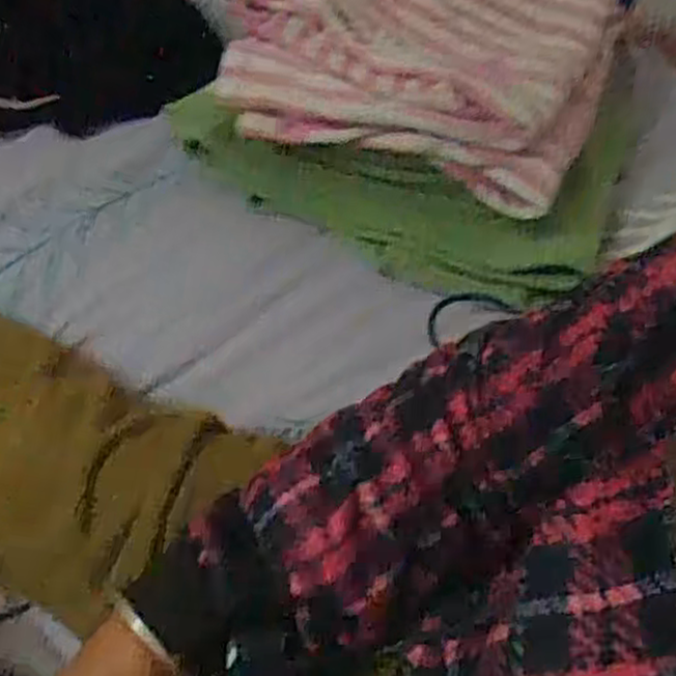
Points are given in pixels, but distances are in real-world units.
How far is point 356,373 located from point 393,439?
211 mm

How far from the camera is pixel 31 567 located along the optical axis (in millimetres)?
509

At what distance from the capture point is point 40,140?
70.4 centimetres

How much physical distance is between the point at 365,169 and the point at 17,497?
0.355 m

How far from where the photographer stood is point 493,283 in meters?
0.630

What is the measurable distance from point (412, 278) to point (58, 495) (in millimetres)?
308

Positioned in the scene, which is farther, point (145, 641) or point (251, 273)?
point (251, 273)

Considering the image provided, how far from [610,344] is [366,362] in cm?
32.0

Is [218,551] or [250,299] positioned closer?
[218,551]

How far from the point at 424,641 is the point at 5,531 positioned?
0.903 feet

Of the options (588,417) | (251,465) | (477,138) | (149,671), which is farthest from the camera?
(477,138)

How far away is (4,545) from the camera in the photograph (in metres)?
0.509

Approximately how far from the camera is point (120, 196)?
0.691 m

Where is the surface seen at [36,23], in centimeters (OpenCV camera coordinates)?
(-34.2, -35.7, 89.0)

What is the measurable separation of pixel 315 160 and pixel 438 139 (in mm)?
108

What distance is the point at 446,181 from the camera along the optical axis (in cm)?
62.9

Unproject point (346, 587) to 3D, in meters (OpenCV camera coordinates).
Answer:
(0.004, 0.120, 0.388)

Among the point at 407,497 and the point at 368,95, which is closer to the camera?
the point at 407,497

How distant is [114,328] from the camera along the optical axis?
649 millimetres

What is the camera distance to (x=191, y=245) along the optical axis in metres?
0.678

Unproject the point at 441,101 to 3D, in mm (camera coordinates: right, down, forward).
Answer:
(77, -177, 591)

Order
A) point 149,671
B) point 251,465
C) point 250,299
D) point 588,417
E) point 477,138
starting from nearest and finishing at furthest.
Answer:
point 588,417, point 149,671, point 251,465, point 477,138, point 250,299

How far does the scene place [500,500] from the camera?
0.402m
